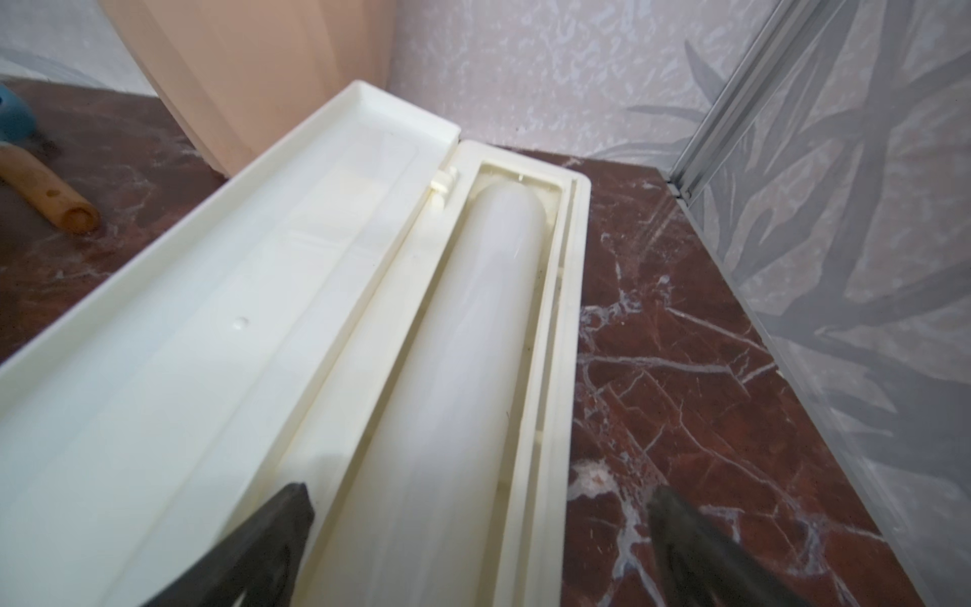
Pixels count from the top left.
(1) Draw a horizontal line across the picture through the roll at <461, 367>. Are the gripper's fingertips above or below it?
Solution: below
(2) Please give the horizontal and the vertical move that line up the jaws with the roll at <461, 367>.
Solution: 0.6 cm left; 0.8 cm up
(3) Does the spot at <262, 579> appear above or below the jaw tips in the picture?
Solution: below
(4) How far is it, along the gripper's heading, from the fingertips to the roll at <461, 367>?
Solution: 4.6 cm
